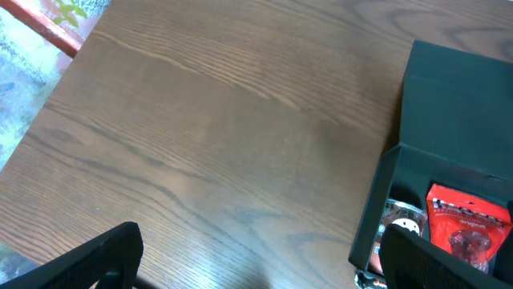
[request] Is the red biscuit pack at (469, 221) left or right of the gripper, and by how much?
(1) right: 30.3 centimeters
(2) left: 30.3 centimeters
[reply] (1) right: 30.3 centimeters
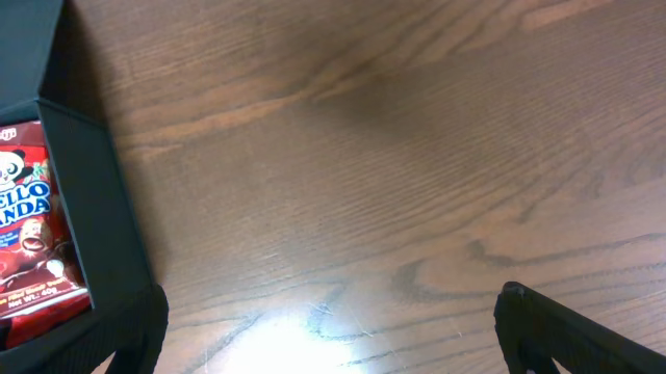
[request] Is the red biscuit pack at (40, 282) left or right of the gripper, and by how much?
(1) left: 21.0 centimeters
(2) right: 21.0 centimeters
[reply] (1) left: 21.0 centimeters
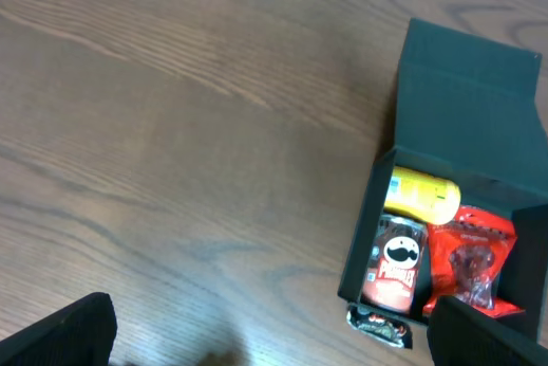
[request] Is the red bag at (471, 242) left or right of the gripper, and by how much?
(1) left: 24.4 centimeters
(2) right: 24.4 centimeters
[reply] (2) right: 24.4 centimeters
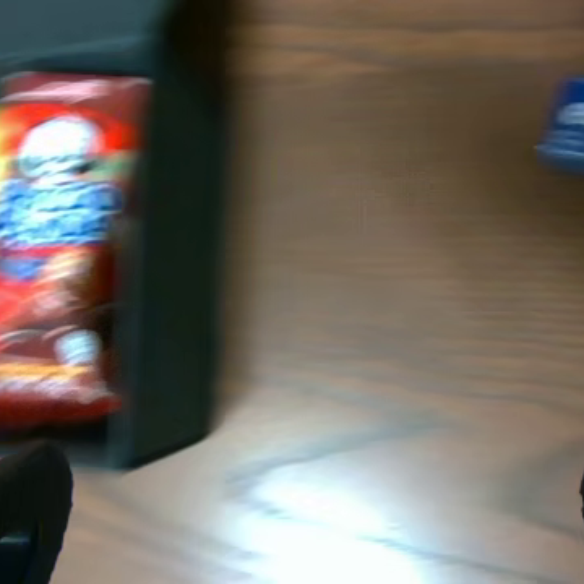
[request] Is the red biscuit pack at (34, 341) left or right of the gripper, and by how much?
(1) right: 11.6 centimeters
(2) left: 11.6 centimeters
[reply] (2) left: 11.6 centimeters
